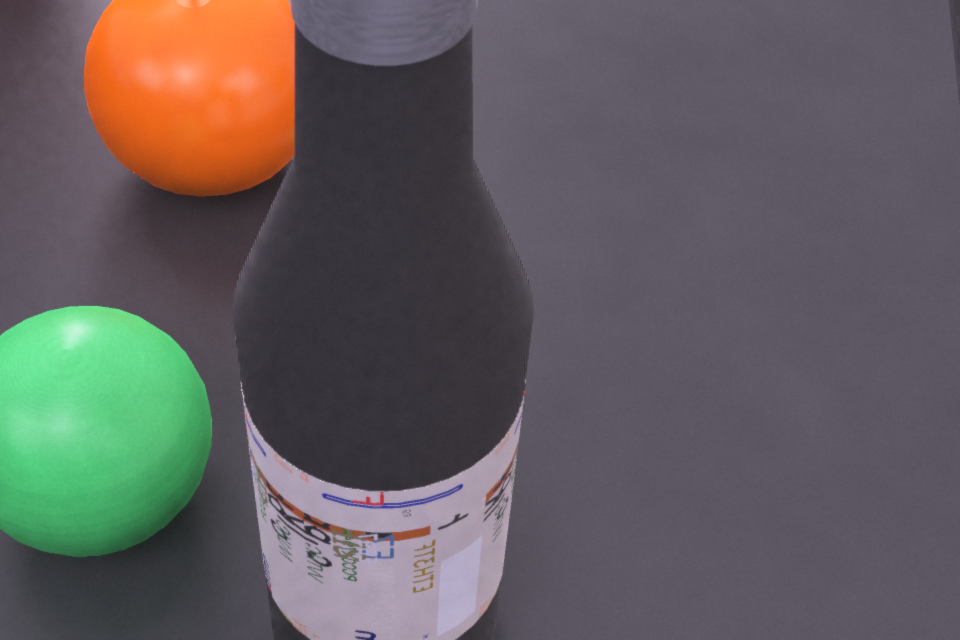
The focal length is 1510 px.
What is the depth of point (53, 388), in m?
0.373
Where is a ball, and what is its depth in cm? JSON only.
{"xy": [96, 430], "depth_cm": 37.3}
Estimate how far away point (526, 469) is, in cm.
44.3
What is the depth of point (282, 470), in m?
0.309
